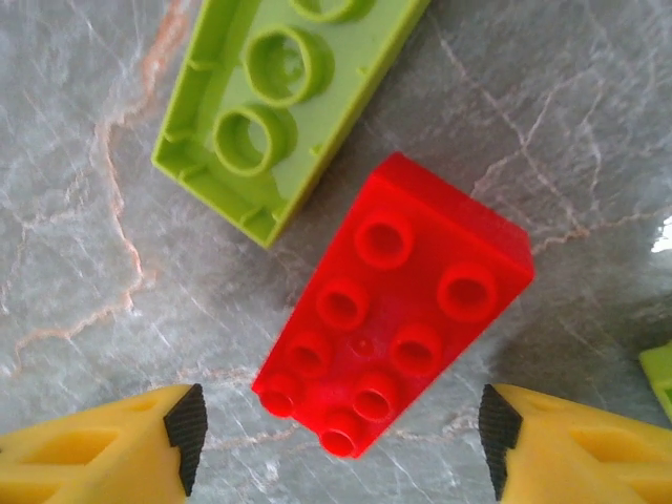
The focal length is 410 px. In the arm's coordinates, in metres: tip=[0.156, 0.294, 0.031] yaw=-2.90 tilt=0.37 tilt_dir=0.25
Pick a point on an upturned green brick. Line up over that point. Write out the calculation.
Upturned green brick: pixel (284, 105)
Going straight down, the gripper lands at: (341, 402)
Error right in the picture ≈ -0.013 m
Error up in the picture ≈ 0.064 m
Picture right, in the arm's axes = (cos(yaw), sin(yaw)) = (cos(-2.90), sin(-2.90)) = (-0.971, -0.239)
Picture up, in the arm's axes = (-sin(yaw), cos(yaw)) = (0.239, -0.971)
Move = error right × picture right + error up × picture up = -0.013 × (-0.971, -0.239) + 0.064 × (0.239, -0.971) = (0.028, -0.059) m
New position = tip + move = (0.156, 0.294) + (0.028, -0.059) = (0.184, 0.235) m
Distance to move = √(0.028² + (-0.059)²) = 0.065 m
Lined up to begin with (within 0.02 m)? 0.065 ≥ 0.02, so no
